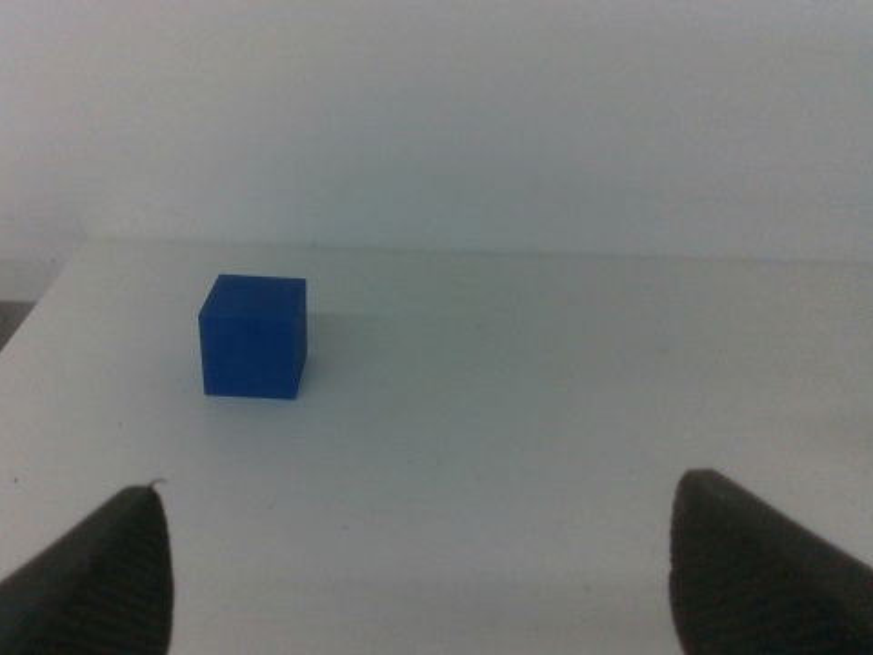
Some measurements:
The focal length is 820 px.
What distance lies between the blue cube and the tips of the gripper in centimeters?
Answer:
32.7
